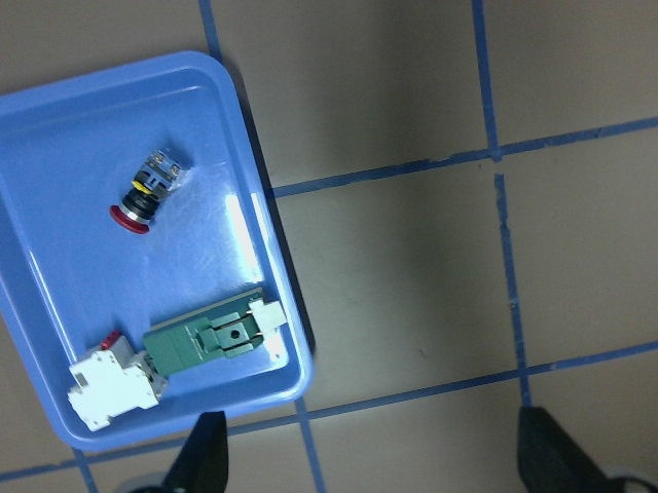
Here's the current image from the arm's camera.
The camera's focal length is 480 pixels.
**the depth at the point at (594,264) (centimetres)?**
47.2

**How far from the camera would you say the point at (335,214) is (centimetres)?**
44.8

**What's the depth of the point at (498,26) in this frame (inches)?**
16.6

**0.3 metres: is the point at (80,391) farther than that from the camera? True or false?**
True.

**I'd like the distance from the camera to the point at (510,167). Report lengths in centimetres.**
44.9

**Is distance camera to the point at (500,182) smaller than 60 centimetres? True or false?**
True.

